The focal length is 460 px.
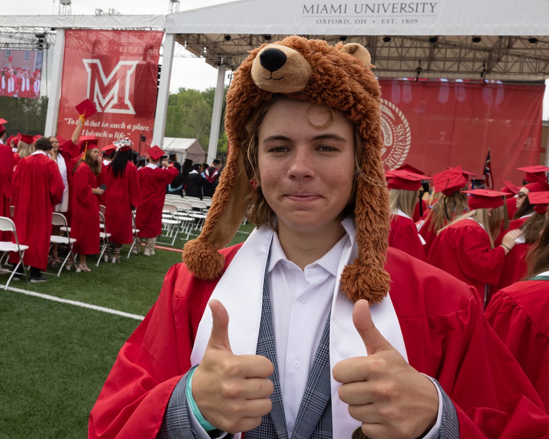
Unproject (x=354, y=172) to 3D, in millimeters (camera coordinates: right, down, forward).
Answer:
(220, -129, 1260)

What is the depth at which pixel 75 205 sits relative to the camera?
7201 mm

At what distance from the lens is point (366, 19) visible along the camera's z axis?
12339mm

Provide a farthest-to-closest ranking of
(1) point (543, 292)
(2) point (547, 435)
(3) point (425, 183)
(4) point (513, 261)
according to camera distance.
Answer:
1. (3) point (425, 183)
2. (4) point (513, 261)
3. (1) point (543, 292)
4. (2) point (547, 435)

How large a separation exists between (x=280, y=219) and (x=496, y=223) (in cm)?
342

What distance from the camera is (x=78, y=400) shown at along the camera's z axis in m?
3.40

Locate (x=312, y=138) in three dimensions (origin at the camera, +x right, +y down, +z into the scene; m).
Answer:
(0.10, -0.21, 1.18)

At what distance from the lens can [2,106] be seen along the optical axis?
35.6 m

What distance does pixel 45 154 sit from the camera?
20.5 feet

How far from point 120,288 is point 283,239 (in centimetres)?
570

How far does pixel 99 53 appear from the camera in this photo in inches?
577

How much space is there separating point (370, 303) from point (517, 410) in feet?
1.42

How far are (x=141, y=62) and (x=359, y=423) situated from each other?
14815mm

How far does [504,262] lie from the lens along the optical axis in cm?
393

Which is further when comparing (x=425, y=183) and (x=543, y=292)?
(x=425, y=183)

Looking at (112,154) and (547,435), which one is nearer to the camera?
(547,435)

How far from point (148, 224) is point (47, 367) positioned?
5713 millimetres

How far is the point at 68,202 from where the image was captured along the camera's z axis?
24.9 ft

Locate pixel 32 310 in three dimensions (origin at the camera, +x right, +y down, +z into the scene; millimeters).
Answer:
(-2685, 1014, 5070)

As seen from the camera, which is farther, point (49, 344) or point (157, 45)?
point (157, 45)

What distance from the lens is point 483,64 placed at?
1653cm

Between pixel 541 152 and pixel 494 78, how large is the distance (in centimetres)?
389

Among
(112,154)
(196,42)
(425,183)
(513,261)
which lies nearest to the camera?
(513,261)
